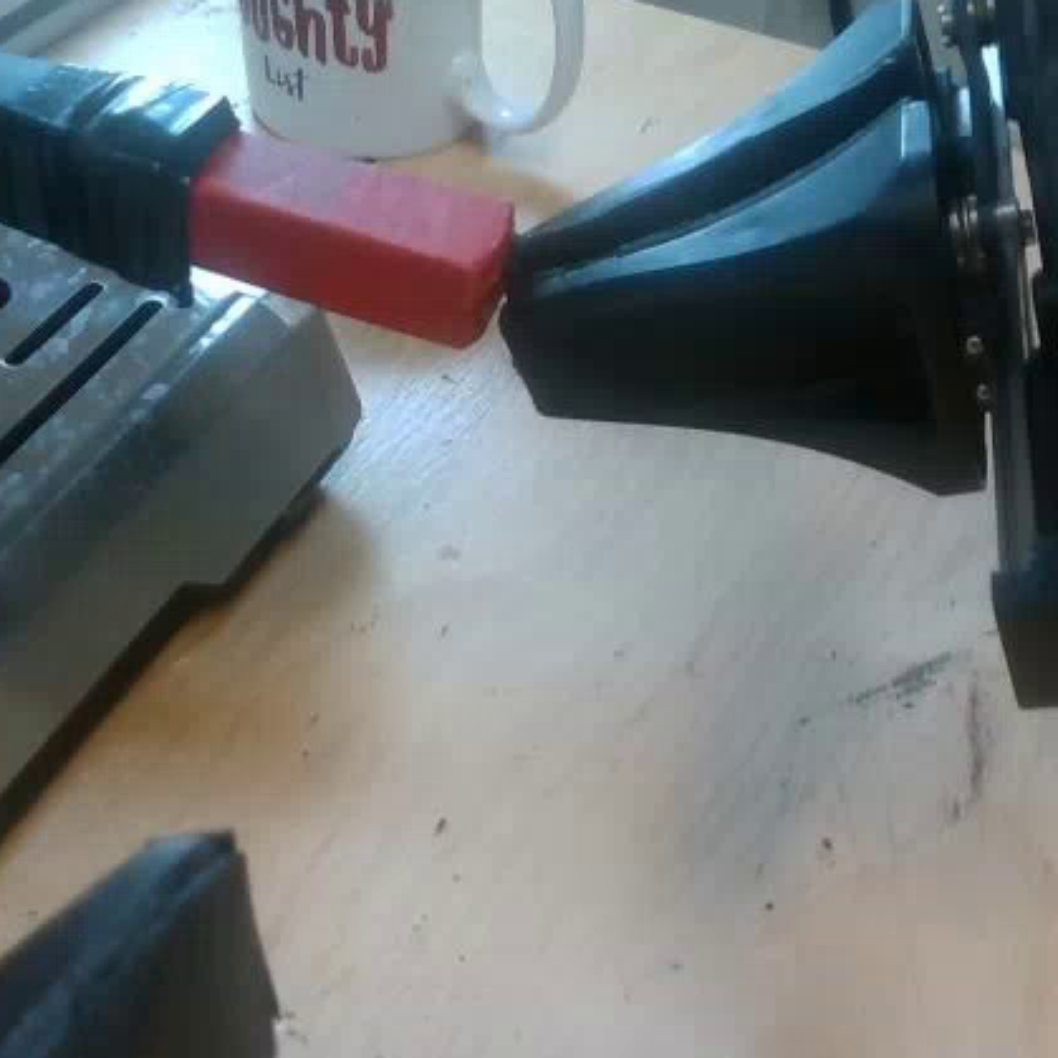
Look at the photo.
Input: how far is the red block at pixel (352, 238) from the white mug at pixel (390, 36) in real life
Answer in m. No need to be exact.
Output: about 0.29 meters
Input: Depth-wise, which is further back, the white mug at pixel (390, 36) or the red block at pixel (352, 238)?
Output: the white mug
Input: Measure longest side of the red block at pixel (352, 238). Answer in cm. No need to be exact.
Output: about 5 centimeters
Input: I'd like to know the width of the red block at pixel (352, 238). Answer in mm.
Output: about 22 millimeters
